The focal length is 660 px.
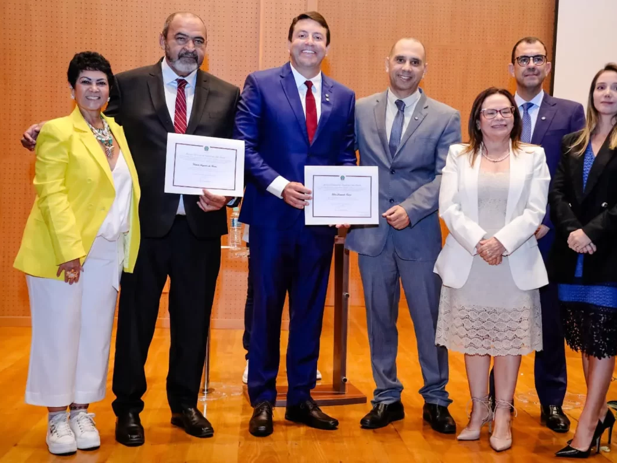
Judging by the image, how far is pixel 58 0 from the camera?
593cm

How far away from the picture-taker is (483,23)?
23.7 feet

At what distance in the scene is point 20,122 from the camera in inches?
237

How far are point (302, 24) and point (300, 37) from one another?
0.20 feet

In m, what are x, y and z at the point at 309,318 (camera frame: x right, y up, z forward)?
(0.01, -0.45, 3.42)

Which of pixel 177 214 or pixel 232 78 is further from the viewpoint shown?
pixel 232 78

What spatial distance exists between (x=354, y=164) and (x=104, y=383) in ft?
5.42

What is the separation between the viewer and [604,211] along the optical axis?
118 inches

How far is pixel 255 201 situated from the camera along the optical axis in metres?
3.36

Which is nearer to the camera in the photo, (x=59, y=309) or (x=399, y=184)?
(x=59, y=309)

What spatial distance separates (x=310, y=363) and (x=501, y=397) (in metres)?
0.97

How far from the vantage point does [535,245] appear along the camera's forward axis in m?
3.16

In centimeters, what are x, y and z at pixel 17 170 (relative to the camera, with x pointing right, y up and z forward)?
(-264, 55, 603)

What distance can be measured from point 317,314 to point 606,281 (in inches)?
55.2

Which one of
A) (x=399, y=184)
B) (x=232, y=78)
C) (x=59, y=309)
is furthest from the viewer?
(x=232, y=78)

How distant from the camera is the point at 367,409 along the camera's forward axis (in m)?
3.80

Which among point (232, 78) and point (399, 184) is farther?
point (232, 78)

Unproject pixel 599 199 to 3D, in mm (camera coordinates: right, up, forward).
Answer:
(1355, 149, 3049)

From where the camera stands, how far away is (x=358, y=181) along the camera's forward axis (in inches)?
130

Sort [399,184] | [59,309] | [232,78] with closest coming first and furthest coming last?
[59,309], [399,184], [232,78]

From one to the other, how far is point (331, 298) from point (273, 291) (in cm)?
424

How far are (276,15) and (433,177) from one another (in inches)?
121

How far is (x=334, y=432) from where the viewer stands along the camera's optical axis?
132 inches
